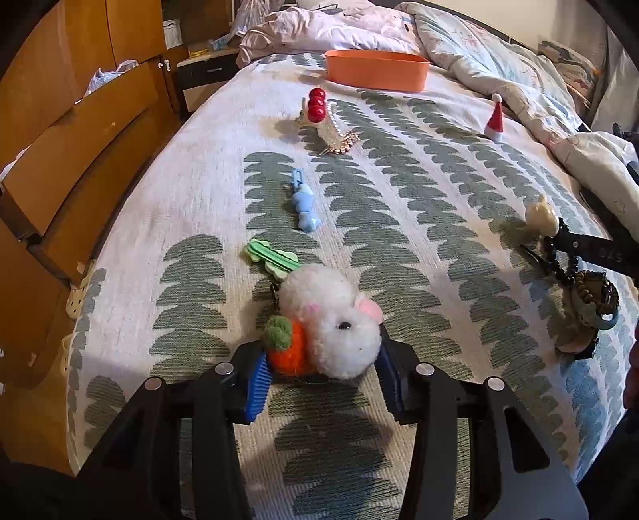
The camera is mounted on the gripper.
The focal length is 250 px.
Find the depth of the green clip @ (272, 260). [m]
0.140 metres.
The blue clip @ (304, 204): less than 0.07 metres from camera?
No.
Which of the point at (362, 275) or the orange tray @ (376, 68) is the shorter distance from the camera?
The point at (362, 275).
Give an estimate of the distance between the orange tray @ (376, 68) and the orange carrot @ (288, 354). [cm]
45.6 centimetres.
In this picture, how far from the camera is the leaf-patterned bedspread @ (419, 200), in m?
0.190 metres.
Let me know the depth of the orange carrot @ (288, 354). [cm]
8.7 centimetres.
